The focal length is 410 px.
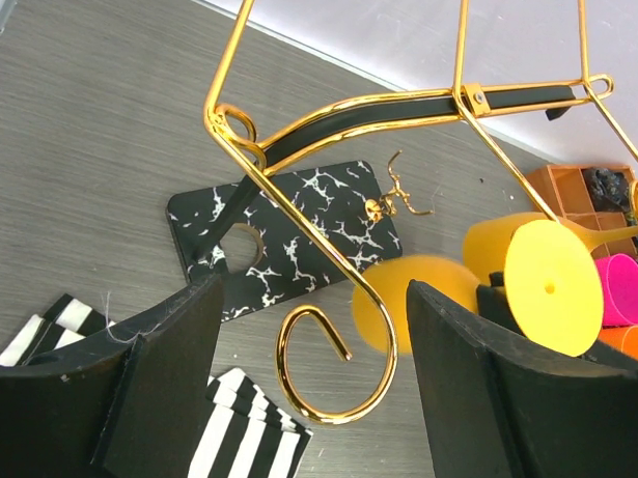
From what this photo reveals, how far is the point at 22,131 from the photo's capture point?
1.261ft

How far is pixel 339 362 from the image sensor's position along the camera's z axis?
0.462m

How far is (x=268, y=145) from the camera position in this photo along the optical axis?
0.209m

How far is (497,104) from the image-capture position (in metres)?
0.250

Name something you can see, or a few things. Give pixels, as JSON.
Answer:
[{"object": "curled scroll hook", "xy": [370, 403]}]

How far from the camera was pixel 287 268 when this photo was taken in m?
0.446

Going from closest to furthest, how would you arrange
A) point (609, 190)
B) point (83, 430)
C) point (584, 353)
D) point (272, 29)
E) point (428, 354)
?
point (83, 430) → point (428, 354) → point (584, 353) → point (272, 29) → point (609, 190)

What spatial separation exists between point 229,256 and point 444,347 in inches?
13.84

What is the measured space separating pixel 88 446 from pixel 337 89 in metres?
0.560

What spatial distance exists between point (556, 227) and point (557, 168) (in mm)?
533

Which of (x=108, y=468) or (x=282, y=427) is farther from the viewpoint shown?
(x=282, y=427)

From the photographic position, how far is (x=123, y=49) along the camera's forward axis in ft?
1.474

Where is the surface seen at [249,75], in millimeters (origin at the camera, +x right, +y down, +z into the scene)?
(-88, -207, 512)

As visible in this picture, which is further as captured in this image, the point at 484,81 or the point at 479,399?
the point at 484,81

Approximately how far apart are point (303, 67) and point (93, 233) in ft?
1.122

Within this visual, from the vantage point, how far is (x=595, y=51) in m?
0.540

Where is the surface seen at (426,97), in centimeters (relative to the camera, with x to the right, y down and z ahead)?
(5.9, -7.8, 22.3)

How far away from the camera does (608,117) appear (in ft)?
0.996
